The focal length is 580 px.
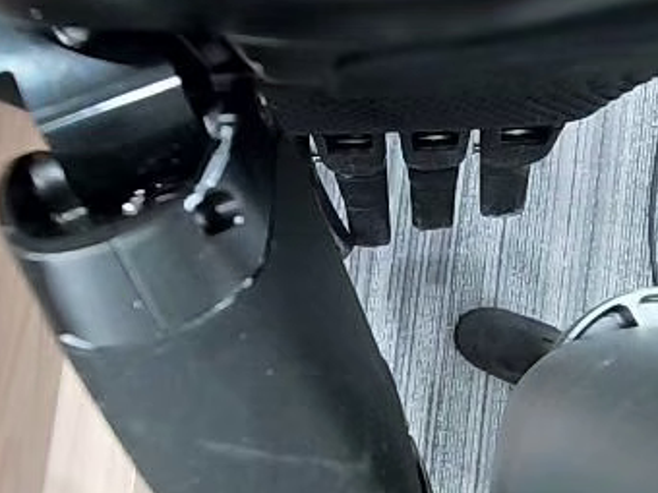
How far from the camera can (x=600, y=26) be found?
0.050m

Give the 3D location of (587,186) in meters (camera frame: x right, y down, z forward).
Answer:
(0.247, -0.057, 0.548)

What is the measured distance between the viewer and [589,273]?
21.08 inches

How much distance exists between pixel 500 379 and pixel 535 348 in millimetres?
57

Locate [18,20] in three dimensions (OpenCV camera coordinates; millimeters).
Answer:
(-27, -20, 54)

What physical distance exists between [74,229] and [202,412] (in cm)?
2.4

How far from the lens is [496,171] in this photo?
0.125 m

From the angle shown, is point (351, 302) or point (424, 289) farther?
point (424, 289)

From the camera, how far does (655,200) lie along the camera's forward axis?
0.532m

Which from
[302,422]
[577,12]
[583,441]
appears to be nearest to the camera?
[577,12]

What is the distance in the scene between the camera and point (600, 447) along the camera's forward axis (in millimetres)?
103

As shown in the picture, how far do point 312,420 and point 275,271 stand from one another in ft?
0.065

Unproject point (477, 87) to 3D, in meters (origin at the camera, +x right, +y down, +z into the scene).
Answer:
(0.015, -0.016, 0.061)

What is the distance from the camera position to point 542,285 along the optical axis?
545 mm

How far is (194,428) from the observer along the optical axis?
0.220 ft

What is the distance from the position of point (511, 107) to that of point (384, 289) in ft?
1.734

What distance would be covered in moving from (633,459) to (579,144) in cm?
51.5

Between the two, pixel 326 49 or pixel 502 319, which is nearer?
pixel 326 49

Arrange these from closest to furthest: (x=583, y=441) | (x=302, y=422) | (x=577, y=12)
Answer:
(x=577, y=12) → (x=302, y=422) → (x=583, y=441)

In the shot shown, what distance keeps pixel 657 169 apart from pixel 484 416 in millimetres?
285

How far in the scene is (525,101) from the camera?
0.215 feet

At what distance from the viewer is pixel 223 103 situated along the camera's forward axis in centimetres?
6.1

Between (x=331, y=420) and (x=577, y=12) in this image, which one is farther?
(x=331, y=420)
